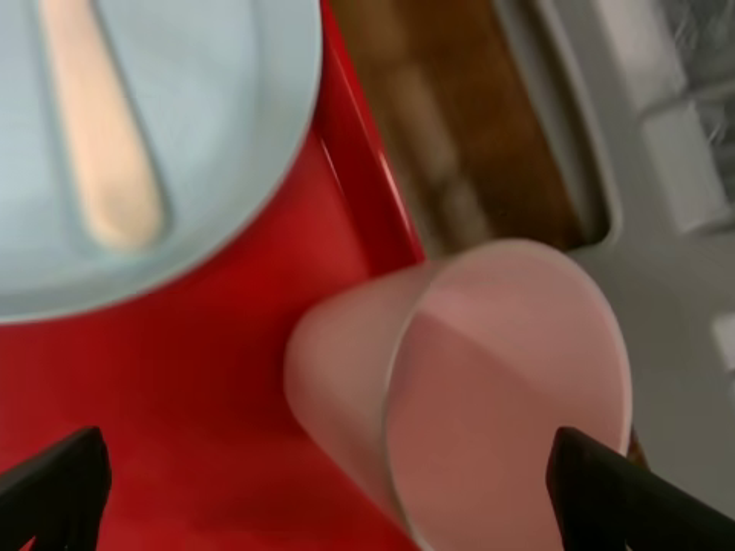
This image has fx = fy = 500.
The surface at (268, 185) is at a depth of 15.1 centimeters.
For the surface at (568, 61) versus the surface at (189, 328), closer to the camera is the surface at (189, 328).
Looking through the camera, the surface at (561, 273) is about 12.3 centimeters away.
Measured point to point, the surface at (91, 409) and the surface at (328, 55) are 14.0 centimeters apart.
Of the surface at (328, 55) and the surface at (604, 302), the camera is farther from the surface at (328, 55).
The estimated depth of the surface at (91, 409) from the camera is 14.4 centimeters.
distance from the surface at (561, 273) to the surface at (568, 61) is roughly 11.9 centimeters
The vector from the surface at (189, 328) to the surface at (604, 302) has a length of 12.2 centimeters.
